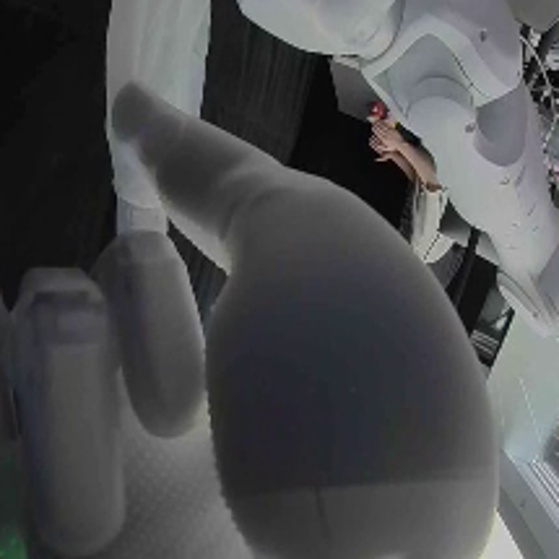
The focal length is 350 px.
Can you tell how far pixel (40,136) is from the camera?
around 0.52 metres

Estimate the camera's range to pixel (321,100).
around 2.65 metres

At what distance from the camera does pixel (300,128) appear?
around 2.69 metres

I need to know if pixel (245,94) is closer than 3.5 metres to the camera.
yes

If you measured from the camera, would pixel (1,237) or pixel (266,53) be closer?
pixel (1,237)

